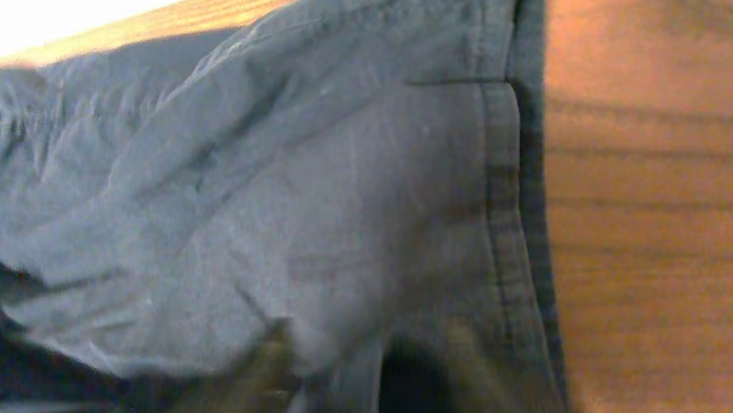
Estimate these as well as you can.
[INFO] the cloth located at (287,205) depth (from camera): 17.8 centimeters
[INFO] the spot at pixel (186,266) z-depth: 19.1 centimeters
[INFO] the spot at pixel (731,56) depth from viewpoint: 12.6 centimeters
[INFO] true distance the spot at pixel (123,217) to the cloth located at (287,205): 10.4 centimeters
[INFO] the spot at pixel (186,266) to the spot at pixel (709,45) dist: 22.8 centimeters
